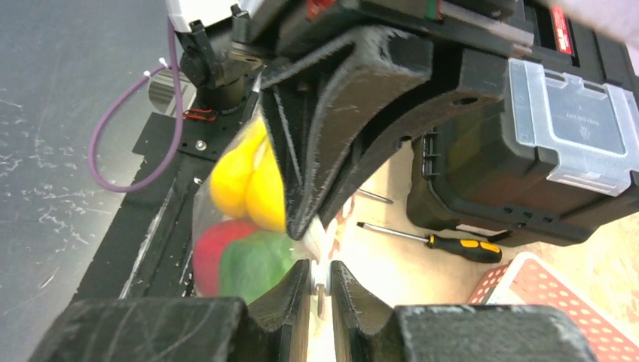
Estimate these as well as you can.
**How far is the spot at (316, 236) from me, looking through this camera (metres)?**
0.156 metres

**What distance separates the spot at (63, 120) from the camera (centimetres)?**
42.5 centimetres

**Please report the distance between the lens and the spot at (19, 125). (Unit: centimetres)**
41.2 centimetres

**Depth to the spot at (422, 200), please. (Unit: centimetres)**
40.7 centimetres

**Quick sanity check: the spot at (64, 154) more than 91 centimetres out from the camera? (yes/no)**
No

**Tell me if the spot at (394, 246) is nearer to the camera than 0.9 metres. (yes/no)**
Yes

